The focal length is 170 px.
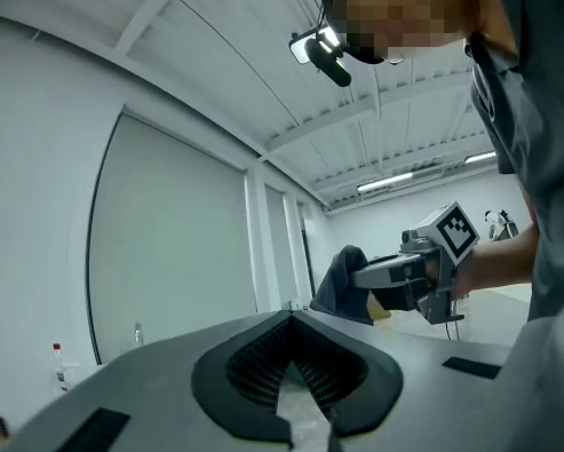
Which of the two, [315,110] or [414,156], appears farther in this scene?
[414,156]

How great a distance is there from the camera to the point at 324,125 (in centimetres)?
168.9

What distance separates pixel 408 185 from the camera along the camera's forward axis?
280.9 centimetres

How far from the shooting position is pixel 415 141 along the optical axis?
2.04m

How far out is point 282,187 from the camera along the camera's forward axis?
255.2cm

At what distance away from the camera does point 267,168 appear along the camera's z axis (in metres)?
2.23

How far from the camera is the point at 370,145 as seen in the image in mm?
2172

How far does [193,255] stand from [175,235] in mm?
223

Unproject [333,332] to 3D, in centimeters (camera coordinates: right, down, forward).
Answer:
(2.5, 5.2, 7.5)

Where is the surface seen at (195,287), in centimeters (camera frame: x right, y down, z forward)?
(-68.9, 48.9, 124.6)

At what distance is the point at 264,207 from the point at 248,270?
29.88 inches

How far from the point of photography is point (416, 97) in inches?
48.03

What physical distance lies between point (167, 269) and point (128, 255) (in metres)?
0.29

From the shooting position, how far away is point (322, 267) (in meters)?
2.94

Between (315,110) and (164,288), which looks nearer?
(164,288)

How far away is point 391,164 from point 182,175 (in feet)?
9.55

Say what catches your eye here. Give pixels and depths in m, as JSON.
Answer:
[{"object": "cloth", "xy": [343, 283], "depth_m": 0.185}]

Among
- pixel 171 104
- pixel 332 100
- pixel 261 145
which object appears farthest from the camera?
pixel 261 145
